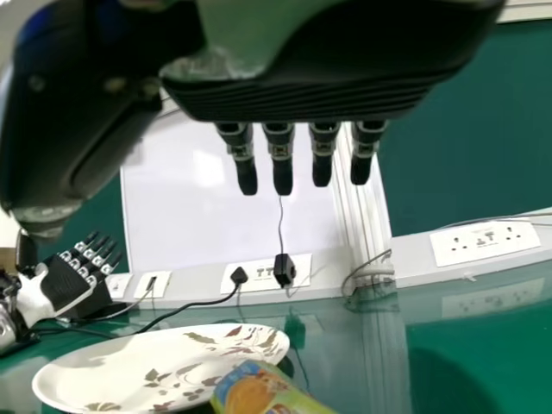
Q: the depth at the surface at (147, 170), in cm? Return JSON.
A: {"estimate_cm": 87.7}
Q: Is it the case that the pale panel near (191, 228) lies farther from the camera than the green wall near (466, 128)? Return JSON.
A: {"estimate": true}
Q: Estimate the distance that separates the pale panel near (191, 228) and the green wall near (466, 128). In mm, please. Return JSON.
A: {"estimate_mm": 701}
